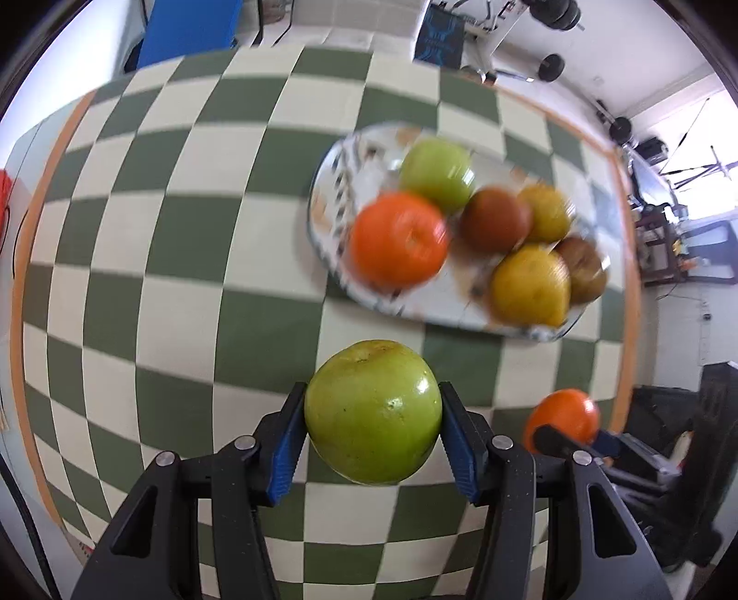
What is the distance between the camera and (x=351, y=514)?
8.30 inches

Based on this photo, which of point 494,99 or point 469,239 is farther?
point 494,99

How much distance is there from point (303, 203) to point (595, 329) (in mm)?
356

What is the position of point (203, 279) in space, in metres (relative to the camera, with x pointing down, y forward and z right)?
(-0.027, 0.195, -0.133)

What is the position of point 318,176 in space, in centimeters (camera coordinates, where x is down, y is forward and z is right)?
(-10.0, 18.7, -3.8)

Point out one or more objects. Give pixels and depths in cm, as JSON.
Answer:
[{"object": "plate", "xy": [329, 184], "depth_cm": 19.5}, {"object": "green-and-cream checked tabletop", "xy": [161, 276], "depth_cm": 18.8}, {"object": "green apple", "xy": [372, 410], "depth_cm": 8.5}]

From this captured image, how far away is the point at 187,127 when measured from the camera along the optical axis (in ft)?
0.62

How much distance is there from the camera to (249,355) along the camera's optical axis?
20.1cm

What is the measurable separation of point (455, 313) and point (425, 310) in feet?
0.09

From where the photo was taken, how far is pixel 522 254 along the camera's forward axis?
19.7 cm

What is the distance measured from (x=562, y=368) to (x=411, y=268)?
21.9cm

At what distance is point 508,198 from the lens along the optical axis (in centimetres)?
18.8

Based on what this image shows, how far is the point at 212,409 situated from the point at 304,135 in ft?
0.81

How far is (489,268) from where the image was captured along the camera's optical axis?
23.0 cm

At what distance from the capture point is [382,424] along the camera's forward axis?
84 millimetres

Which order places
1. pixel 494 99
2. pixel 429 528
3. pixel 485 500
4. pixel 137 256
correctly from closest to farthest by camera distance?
1. pixel 485 500
2. pixel 137 256
3. pixel 429 528
4. pixel 494 99

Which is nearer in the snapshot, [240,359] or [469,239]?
[240,359]

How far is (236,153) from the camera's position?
201 mm
